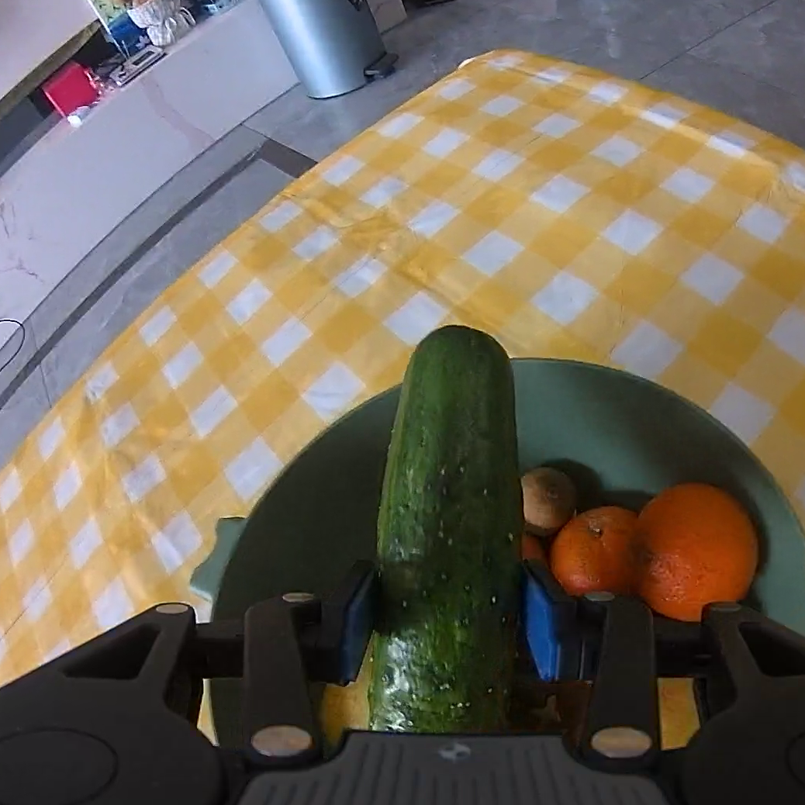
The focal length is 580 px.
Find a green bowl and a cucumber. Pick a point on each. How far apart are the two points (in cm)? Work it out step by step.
Green bowl: at (616, 430), depth ≈ 20.5 cm
Cucumber: at (452, 511), depth ≈ 13.4 cm
Gap across the image ≈ 6.3 cm
Depth gap = 20.5 - 13.4 = 7.1 cm
Distance = √(gap across the image² + depth gap²) = √(6.3² + 7.1²) = 9.5 cm
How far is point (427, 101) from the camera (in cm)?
43.6
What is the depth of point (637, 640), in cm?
8.5
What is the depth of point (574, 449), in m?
0.224
